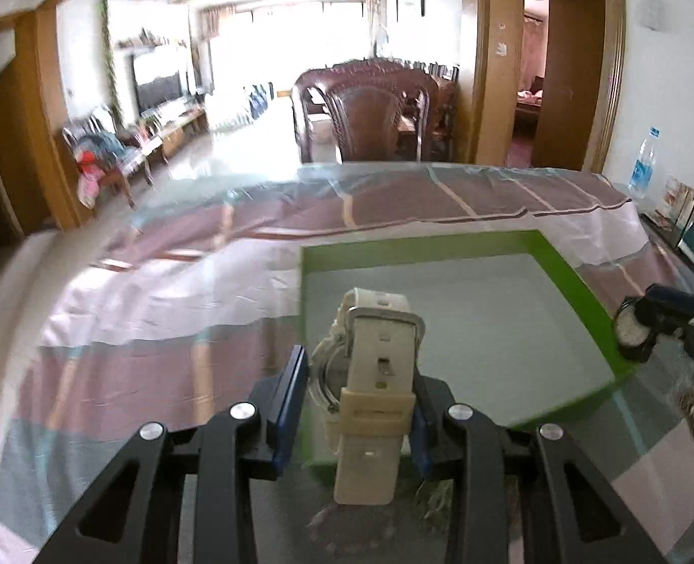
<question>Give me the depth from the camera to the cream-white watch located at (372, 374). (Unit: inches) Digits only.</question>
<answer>3.6</answer>
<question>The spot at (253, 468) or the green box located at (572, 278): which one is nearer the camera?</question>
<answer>spot at (253, 468)</answer>
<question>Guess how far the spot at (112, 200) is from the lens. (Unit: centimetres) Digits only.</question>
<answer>240.5</answer>
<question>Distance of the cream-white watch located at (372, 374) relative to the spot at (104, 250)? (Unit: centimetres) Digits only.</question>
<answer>55.3</answer>
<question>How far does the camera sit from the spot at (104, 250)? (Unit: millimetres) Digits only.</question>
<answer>422</answer>
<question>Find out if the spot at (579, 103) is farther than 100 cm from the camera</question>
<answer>yes</answer>
